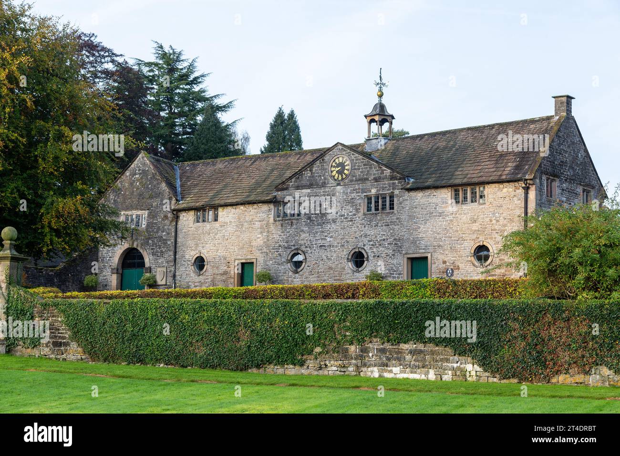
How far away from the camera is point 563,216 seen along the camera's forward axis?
892 inches

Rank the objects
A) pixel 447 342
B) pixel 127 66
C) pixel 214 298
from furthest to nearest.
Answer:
pixel 127 66, pixel 214 298, pixel 447 342

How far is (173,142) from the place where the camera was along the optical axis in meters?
61.0

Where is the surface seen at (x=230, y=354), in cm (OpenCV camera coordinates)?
(-248, 395, 2380)

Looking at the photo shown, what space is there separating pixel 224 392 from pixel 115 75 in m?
44.7

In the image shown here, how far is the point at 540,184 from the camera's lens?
108 ft

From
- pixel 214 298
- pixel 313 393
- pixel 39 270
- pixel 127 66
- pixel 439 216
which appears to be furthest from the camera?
pixel 127 66

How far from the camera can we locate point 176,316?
24656mm

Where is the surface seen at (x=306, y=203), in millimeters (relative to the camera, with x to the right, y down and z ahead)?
(-176, -1184, 37500)

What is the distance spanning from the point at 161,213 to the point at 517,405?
29.0 m

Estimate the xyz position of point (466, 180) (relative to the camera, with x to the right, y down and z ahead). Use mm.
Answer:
(6932, -2121, 33750)

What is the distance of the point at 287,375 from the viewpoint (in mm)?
22750

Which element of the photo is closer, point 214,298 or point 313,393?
point 313,393

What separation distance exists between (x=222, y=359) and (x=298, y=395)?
7.08 m

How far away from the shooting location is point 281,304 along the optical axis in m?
23.5

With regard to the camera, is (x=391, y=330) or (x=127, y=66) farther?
(x=127, y=66)

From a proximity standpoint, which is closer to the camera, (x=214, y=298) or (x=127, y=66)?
(x=214, y=298)

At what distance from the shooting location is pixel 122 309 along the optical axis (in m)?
25.4

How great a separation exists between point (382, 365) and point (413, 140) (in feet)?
64.1

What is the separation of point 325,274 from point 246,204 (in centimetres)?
596

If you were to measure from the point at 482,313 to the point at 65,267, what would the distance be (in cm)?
2919

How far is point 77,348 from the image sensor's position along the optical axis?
2561 centimetres

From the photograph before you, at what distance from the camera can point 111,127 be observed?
33.7 metres
